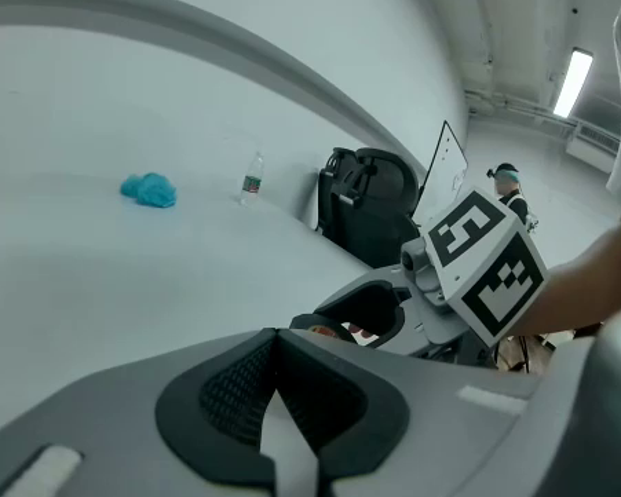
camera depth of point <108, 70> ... 0.383 m.
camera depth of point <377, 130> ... 1.559 m.
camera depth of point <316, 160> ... 1.330 m.
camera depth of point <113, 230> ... 0.303 m.
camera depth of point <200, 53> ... 0.584 m.
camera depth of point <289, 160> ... 1.190 m.
